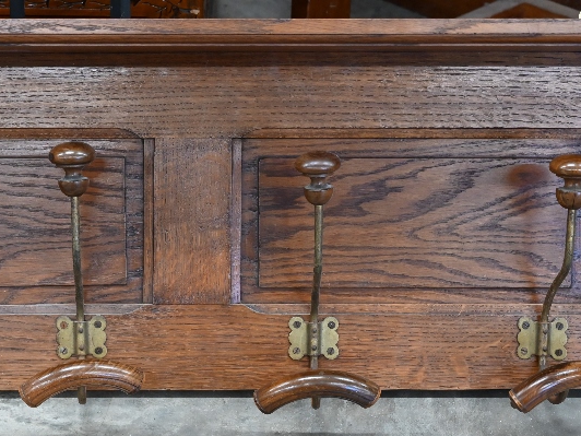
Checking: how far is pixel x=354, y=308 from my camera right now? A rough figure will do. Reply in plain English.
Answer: I'd say 136 cm.
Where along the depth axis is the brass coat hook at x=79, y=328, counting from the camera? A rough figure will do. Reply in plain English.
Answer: 135 cm, roughly.
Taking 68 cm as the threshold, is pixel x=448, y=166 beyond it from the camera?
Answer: yes
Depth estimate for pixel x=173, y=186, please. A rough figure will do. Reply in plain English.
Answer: Depth: 135 cm.
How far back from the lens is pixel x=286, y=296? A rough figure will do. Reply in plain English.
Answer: 137 cm or so.
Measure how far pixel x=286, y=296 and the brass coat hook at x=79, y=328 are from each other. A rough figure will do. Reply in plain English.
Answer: Around 22 cm.
